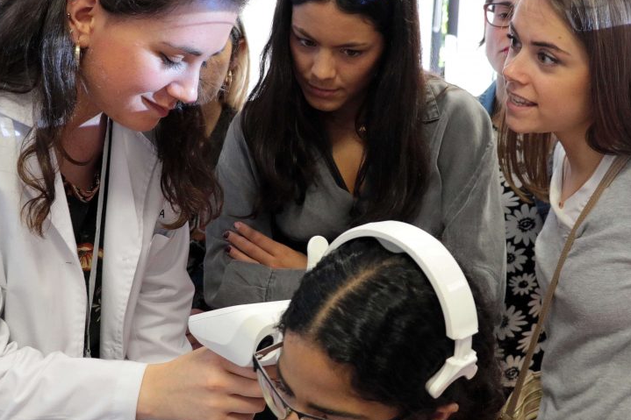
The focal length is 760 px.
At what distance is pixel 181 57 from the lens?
111 cm

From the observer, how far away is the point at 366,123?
1.45 m

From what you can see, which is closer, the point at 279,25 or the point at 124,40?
the point at 124,40

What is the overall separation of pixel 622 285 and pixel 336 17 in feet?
2.13

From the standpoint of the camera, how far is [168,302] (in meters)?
1.36

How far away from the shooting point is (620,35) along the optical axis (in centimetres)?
119

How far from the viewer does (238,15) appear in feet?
4.02

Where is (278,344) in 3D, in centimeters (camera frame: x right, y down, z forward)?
(-5, 17, 98)

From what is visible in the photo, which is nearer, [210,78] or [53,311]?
[53,311]

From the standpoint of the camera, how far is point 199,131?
1.33 m

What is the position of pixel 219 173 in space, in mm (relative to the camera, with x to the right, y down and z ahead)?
(-192, -74, 1532)

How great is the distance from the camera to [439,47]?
7.04m

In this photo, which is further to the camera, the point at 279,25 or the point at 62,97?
the point at 279,25

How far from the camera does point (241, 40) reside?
79.7 inches

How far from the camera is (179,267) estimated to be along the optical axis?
137 cm

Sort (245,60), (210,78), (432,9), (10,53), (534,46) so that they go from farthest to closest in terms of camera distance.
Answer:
(432,9) → (245,60) → (210,78) → (534,46) → (10,53)

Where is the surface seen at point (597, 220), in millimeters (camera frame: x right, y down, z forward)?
(448, 17, 1201)

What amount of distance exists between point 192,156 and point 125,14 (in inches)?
12.2

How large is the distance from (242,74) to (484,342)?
1.28 metres

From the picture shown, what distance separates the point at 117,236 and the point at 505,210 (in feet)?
2.88

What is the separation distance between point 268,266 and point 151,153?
0.94 feet

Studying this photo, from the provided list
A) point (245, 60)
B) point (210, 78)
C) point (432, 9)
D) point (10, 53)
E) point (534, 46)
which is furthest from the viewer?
point (432, 9)

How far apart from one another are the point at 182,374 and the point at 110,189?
1.24ft
